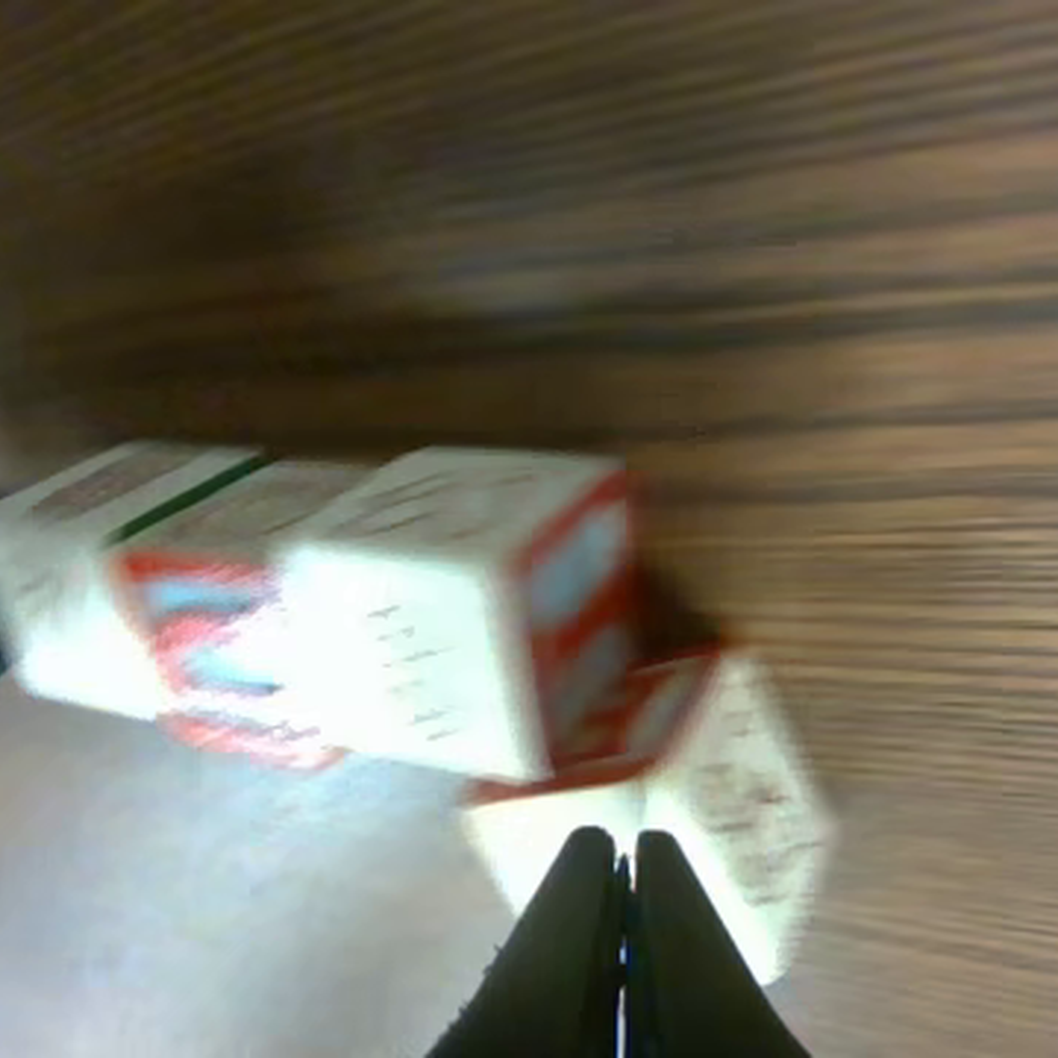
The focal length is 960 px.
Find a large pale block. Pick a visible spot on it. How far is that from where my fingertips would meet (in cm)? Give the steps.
Where the fingertips would meet: pixel (615, 876), depth ≈ 9.5 cm
Large pale block: pixel (459, 568), depth ≈ 10.0 cm
Ahead = object depth − fingertip depth = 10.0 − 9.5 = 0.5 cm
Right of the fingertips ≈ -1.6 cm
Down from the fingertips ≈ -3.0 cm
Straight-line distance = √(ahead² + right² + down²) = √(0.5² + (-1.6)² + (-3.0)²) = 3.4 cm
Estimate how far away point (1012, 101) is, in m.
0.087
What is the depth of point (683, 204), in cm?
10.4
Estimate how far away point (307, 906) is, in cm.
19.9
